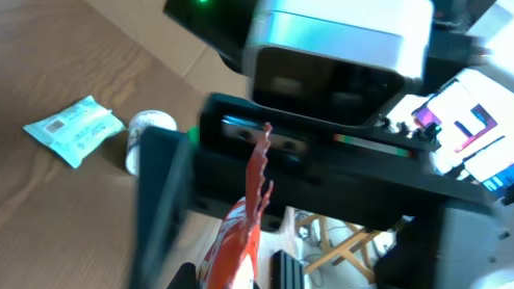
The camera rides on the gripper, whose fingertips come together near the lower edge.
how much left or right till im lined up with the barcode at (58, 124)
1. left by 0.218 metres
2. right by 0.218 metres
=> 1
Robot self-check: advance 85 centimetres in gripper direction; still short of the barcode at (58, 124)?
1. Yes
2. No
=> 2
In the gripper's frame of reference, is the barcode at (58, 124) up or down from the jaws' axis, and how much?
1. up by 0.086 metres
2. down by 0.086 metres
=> 2
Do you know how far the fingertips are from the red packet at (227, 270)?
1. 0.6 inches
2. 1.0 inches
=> 2
